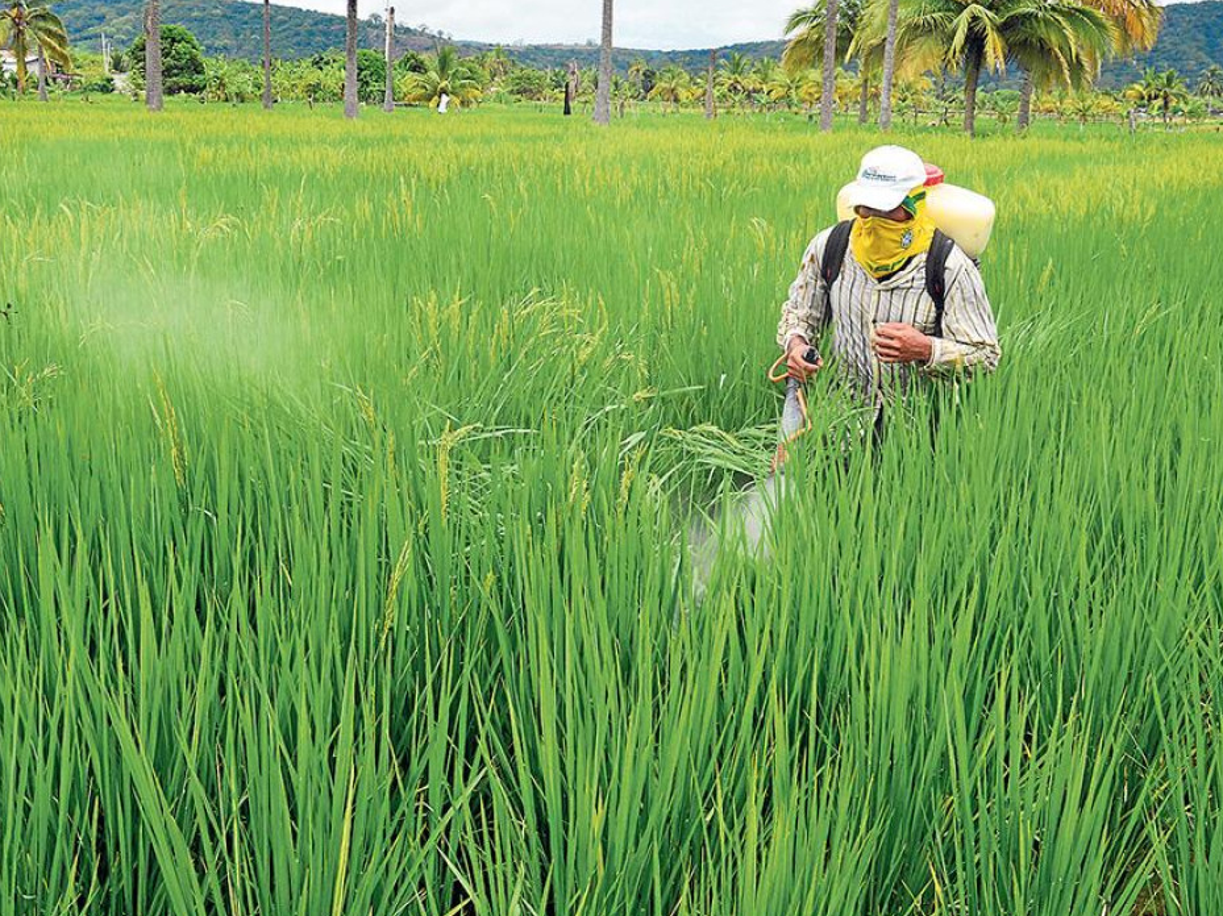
I want to know how far the striped long-sleeve shirt at <890, 308> is from the yellow sprayer tank at <947, 212>. Measure in meters. Round it. Reply in plain English.
Answer: Just about 0.3 meters.
distance camera the striped long-sleeve shirt
Measure in meters. Round it. Reply in plain English.
Answer: Roughly 3.4 meters from the viewpoint.
When you look at this picture and think about how far things are from the camera, which would you say is nearer, the yellow sprayer tank or the spot at pixel <1047, 637>? Reply in plain English.
Answer: The spot at pixel <1047, 637> is closer.
How far does the backpack sprayer lie from the point of view of this shot in meters? Round it. Reply in plain English.
Answer: Estimated at 3.5 meters.
Tell me the distance from the viewpoint to the spot at pixel <884, 179>. Measure in meters. Round it. Reply in plain English.
Answer: The depth is 3.2 meters.
Tell me how far into the scene the spot at pixel <893, 265> sits, measured from the camera. Measure in meters. Round it. Reply in plain English.
Answer: Estimated at 3.3 meters.
Depth to the spot at pixel <873, 259>, please. Measure in meters. Round it. Reply in plain English.
Answer: About 3.3 meters from the camera.
